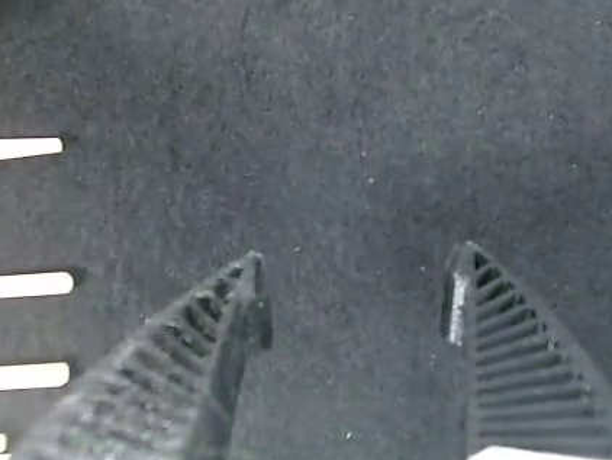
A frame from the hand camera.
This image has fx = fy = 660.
Q: what is distance of the spot at pixel (598, 285) to the camera
A: 17.2 cm or so.
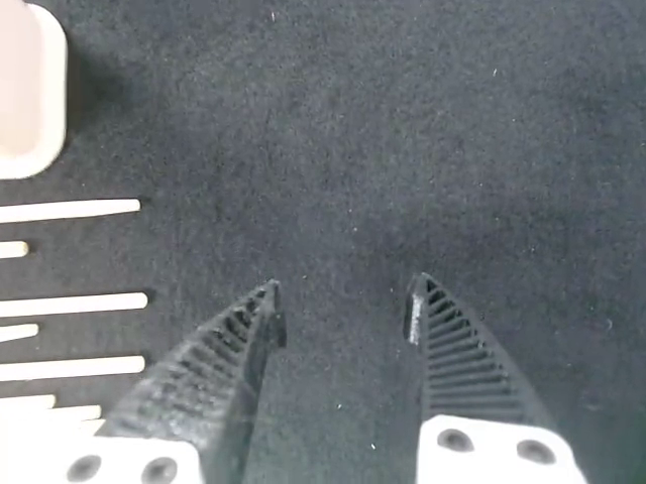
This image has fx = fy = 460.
Q: what is distance of the spot at pixel (278, 52) to the camera
A: 18.6 cm or so.
